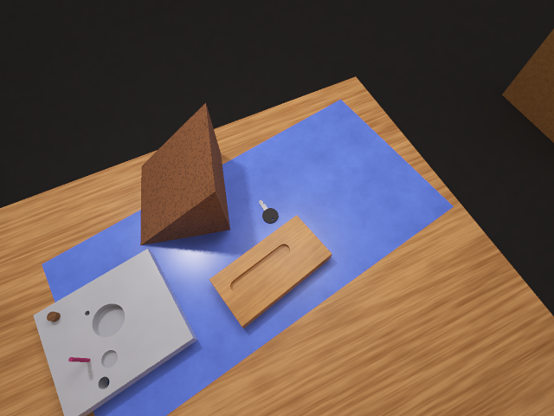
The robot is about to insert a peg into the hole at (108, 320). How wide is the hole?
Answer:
0.05 meters
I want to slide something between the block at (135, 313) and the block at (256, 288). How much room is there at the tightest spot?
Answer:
0.06 meters
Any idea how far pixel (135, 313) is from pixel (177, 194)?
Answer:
0.18 meters
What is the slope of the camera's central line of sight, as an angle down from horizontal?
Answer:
63°
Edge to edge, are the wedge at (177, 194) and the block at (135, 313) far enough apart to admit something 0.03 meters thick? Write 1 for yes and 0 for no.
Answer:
0
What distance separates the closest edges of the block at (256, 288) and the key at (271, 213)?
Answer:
0.02 meters
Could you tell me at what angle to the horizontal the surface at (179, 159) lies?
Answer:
41°
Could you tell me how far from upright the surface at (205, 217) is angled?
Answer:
0°
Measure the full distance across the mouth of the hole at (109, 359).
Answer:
0.02 meters
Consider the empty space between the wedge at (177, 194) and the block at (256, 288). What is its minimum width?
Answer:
0.06 meters
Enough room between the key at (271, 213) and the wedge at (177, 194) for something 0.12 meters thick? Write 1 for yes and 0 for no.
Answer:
0
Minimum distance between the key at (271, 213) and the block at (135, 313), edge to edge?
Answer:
0.18 meters
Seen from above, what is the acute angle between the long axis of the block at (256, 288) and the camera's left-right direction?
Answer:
38°
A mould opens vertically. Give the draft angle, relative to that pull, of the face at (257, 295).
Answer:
90°
